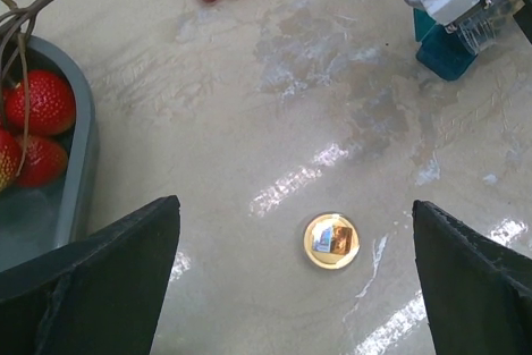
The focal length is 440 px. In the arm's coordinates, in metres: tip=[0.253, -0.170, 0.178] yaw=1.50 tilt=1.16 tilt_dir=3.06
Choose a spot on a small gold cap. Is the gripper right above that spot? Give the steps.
Small gold cap: at (330, 235)
Spot straight below the gripper: (295, 247)
Error right in the picture ≈ 0.024 m
Error up in the picture ≈ 0.008 m
Picture right, in the arm's axes = (cos(yaw), sin(yaw)) = (cos(1.50), sin(1.50)) = (0.071, 0.997)
Picture up, in the arm's axes = (-sin(yaw), cos(yaw)) = (-0.997, 0.071)
Move = error right × picture right + error up × picture up = 0.024 × (0.071, 0.997) + 0.008 × (-0.997, 0.071) = (-0.006, 0.024) m
Target = tip + move = (0.253, -0.170) + (-0.006, 0.024) = (0.247, -0.146) m
Distance to move = √((-0.006)² + 0.024²) = 0.025 m
Lined up (within 0.02 m)? 0.025 ≥ 0.02, so no
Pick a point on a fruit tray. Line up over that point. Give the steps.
Fruit tray: at (0, 231)
Spot straight below the gripper: (295, 247)
Error right in the picture ≈ -0.197 m
Error up in the picture ≈ 0.008 m
Picture right, in the arm's axes = (cos(yaw), sin(yaw)) = (cos(1.50), sin(1.50)) = (0.071, 0.997)
Picture up, in the arm's axes = (-sin(yaw), cos(yaw)) = (-0.997, 0.071)
Move = error right × picture right + error up × picture up = -0.197 × (0.071, 0.997) + 0.008 × (-0.997, 0.071) = (-0.022, -0.196) m
Target = tip + move = (0.253, -0.170) + (-0.022, -0.196) = (0.231, -0.366) m
Distance to move = √((-0.022)² + (-0.196)²) = 0.197 m
Lined up before the move (within 0.02 m)? 0.197 ≥ 0.02, so no
